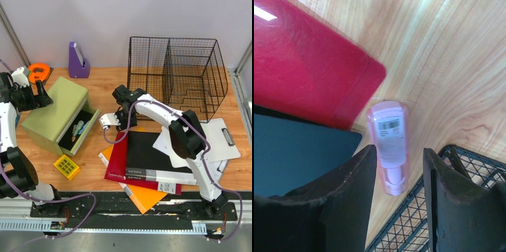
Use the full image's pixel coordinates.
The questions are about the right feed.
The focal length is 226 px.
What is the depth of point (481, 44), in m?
0.14
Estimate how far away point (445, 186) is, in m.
0.08
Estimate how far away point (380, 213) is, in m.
0.21
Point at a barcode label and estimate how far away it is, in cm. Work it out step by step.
Position in the image: (389, 138)
Edges: (377, 143), (404, 141)
Size in pixels = sqrt((404 - 377)^2 + (143 - 141)^2) = 27 px
True size: about 1.8 cm
Depth = focal length * true size / size in pixels = 226 * 1.8 / 27 = 15.1 cm
